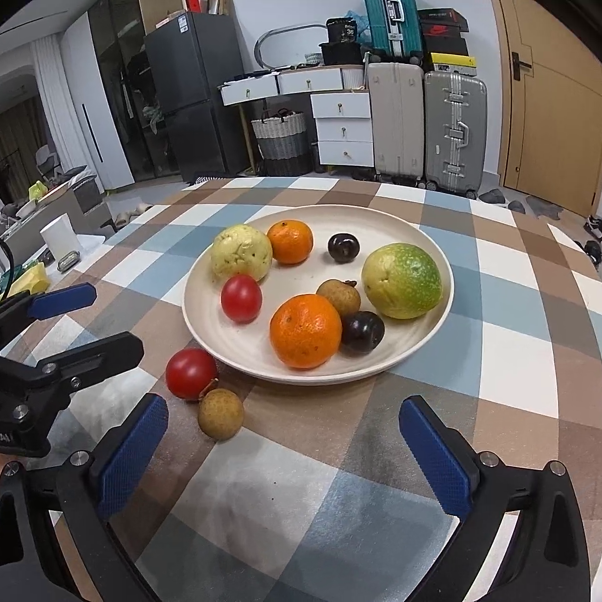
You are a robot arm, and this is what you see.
The red tomato seen at (241, 297) is roughly 0.029 m across.
The photo places the loose longan seen at (221, 413) at a depth of 0.134 m.
Between the red tomato seen at (241, 297) and the cream plate seen at (385, 222), the one more in the foreground is the red tomato.
